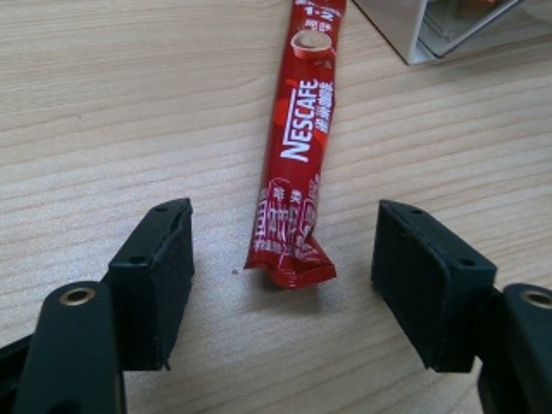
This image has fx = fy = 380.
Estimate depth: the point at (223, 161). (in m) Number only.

0.131

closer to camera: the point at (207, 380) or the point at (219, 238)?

point at (207, 380)

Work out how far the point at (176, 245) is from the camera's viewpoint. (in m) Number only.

0.079

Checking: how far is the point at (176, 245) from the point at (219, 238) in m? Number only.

0.037

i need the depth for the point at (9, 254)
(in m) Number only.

0.106

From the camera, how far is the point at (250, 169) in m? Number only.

0.130

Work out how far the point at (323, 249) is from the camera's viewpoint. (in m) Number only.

0.118

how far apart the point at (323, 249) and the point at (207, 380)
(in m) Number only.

0.050

